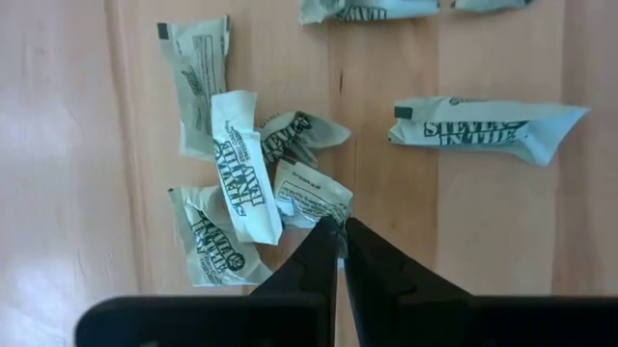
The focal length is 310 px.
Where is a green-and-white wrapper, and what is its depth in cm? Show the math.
Location: (522, 129)
Opposite edges: (395, 114), (564, 136)
Size in pixels = sqrt((564 - 395)^2 + (136 - 114)^2) = 170 px
True size: about 6.0 cm
Distance = focal length * true size / size in pixels = 310 * 6.0 / 170 = 10.9 cm
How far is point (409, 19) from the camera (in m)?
0.132
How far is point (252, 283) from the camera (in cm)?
14.2
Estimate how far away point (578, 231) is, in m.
0.131
